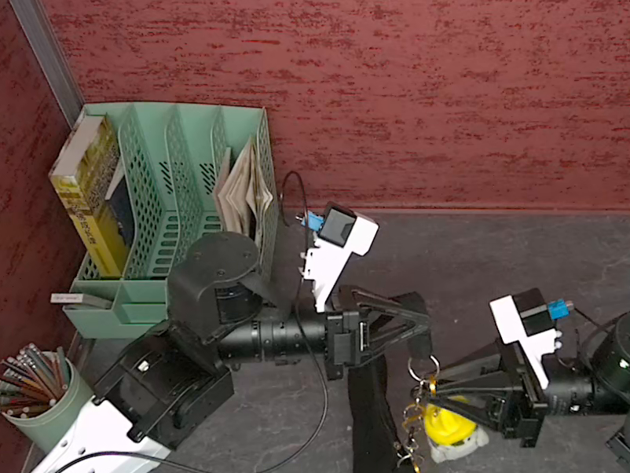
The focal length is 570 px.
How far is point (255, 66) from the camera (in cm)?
99.9
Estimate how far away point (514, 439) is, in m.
0.543
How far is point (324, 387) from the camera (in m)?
0.968
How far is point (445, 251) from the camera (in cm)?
117.8
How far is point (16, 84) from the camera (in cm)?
90.2
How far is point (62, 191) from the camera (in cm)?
92.3
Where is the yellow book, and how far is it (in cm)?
(80, 177), 92.2 cm
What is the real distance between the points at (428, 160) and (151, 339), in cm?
79.9
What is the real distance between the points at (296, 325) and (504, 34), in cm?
69.4
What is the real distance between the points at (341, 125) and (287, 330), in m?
0.689
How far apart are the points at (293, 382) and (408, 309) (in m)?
0.505
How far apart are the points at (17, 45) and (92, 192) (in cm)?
25.2
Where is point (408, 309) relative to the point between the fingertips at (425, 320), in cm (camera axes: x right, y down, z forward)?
-1.7, -1.1, -1.1
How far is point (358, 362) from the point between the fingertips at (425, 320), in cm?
7.7
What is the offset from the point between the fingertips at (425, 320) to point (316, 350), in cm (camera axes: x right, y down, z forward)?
-10.0, 2.4, -3.7
